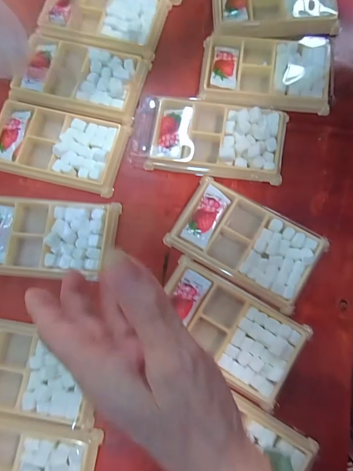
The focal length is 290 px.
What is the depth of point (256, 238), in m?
0.264
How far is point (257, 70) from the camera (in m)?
0.295
